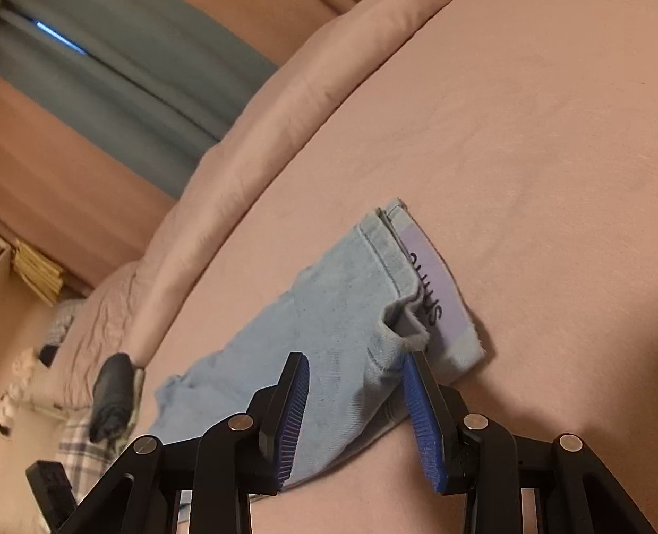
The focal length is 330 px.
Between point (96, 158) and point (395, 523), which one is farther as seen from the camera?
point (96, 158)

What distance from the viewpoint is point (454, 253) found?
19.9 cm

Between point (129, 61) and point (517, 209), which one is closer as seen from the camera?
point (517, 209)

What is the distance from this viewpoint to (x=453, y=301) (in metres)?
0.176

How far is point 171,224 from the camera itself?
1.190 metres

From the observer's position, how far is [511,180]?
0.187 metres

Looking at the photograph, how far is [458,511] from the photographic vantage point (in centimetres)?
11.3

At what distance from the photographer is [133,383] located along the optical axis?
0.722m

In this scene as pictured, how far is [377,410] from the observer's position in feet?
0.581

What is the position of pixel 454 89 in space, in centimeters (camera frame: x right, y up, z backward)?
(12.9, 19.0, -29.5)

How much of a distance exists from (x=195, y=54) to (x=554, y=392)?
1451mm

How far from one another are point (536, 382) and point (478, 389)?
0.031 meters

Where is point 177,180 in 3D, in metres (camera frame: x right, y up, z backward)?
(-0.677, 0.382, -1.321)

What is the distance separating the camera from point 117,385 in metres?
0.704

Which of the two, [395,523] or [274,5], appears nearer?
[395,523]

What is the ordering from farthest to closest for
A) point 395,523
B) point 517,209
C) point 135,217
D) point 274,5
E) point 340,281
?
point 135,217 → point 274,5 → point 340,281 → point 517,209 → point 395,523

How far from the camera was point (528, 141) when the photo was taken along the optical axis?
0.618ft

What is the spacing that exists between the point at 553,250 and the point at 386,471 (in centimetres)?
15.3

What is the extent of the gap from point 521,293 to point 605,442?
9.1 cm

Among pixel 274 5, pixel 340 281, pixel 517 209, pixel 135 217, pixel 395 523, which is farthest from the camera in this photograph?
pixel 135 217

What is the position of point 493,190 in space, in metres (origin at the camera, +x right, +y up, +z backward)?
(0.109, 0.052, -0.197)

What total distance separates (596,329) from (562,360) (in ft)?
0.073

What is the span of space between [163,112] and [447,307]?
139.2 cm
